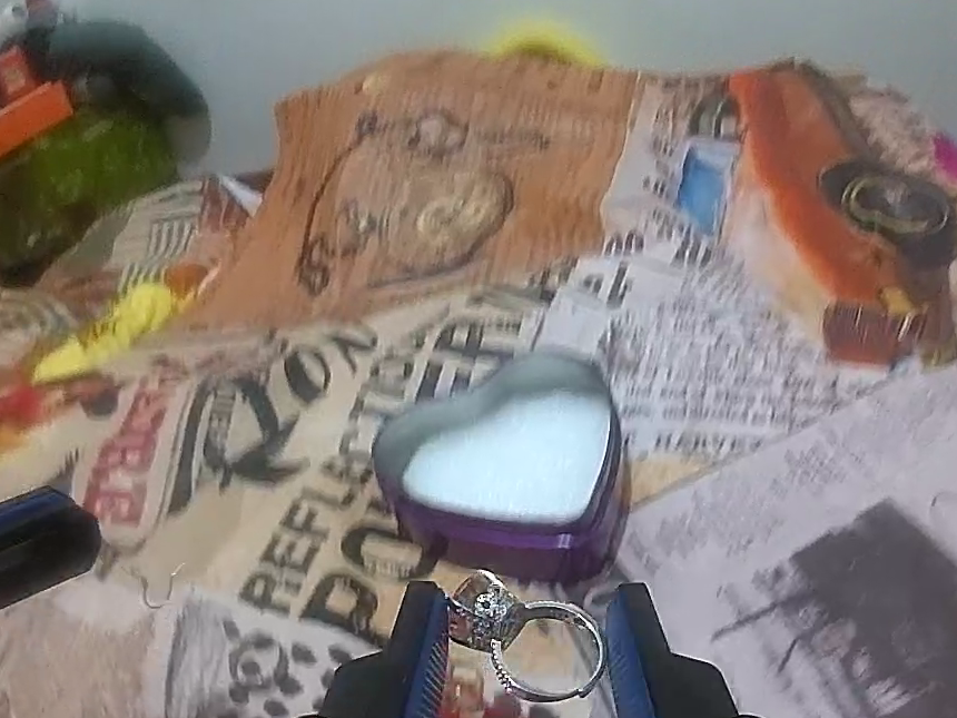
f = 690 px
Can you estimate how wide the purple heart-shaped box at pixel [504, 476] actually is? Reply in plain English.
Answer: To grasp the purple heart-shaped box at pixel [504, 476], the gripper must open about 9.0 cm.
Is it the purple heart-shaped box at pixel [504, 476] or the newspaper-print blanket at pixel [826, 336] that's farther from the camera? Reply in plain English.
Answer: Comparing the newspaper-print blanket at pixel [826, 336] and the purple heart-shaped box at pixel [504, 476], the more distant object is the newspaper-print blanket.
